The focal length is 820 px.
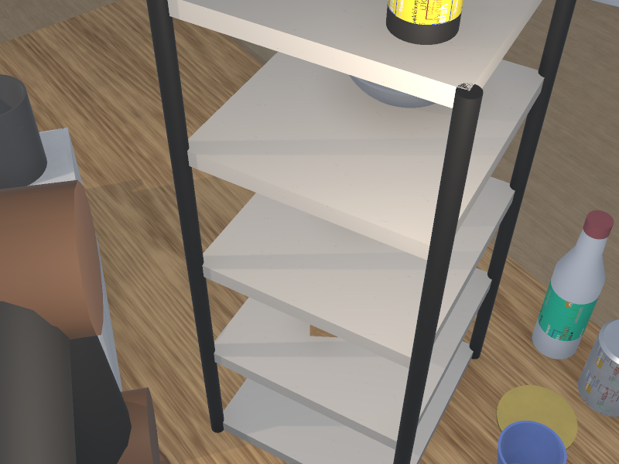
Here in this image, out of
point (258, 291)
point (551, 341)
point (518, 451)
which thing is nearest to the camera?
point (258, 291)

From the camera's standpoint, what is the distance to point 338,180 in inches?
25.71

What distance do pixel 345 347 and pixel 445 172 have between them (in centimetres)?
38.9

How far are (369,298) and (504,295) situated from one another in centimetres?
45.3

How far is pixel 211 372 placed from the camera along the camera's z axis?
2.961 ft

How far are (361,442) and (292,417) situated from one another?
0.09 metres

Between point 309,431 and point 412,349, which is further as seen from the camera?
point 309,431

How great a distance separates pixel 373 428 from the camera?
0.82 meters

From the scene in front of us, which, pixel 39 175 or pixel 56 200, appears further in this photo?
pixel 39 175

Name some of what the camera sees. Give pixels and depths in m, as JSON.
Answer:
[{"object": "bottle", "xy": [573, 291], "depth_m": 0.978}]

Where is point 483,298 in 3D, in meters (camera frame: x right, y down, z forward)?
(0.204, 0.078, 0.957)

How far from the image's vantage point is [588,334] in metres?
1.10

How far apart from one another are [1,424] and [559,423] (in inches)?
29.13

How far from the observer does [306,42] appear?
538mm

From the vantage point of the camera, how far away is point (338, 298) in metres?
0.75

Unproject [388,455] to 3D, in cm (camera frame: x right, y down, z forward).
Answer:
(9.3, 26.2, 95.8)

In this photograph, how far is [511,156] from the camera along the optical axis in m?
2.61

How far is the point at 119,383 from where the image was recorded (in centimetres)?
100.2
